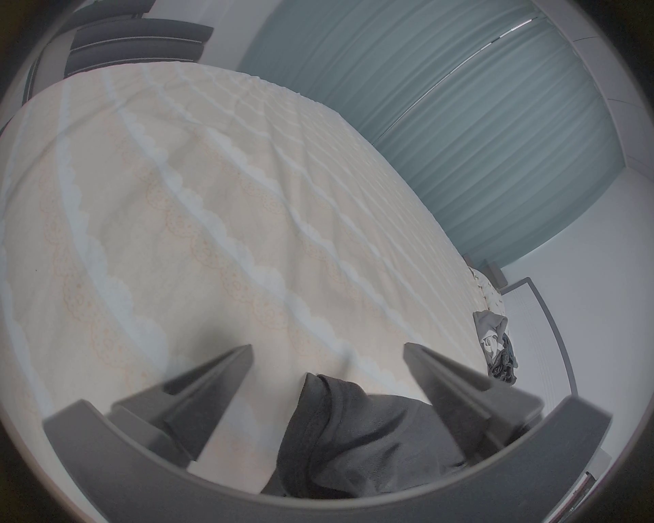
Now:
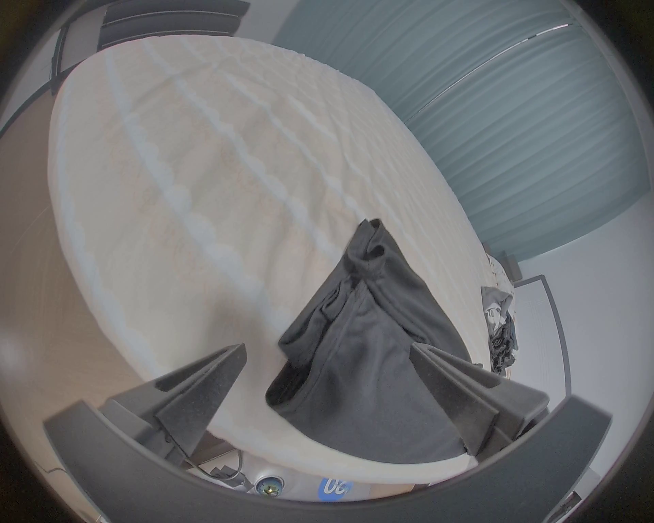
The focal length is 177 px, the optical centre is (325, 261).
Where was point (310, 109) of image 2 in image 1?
[241, 145]
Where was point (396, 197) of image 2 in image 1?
[373, 256]
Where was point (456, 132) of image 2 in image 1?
[427, 147]
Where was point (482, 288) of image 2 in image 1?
[474, 314]
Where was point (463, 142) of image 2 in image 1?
[434, 156]
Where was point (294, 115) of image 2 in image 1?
[210, 161]
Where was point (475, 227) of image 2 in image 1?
[454, 240]
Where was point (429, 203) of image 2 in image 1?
[412, 241]
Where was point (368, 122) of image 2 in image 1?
[332, 150]
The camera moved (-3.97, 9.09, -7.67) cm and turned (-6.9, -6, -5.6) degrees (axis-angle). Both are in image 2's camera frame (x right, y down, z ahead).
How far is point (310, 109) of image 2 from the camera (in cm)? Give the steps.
Same point in image 1: (241, 145)
Lens distortion: too large to triangulate
Estimated depth ~ 24.0 cm
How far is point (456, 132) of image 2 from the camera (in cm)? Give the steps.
Same point in image 1: (427, 147)
Lens distortion: too large to triangulate
Estimated depth ~ 100.6 cm
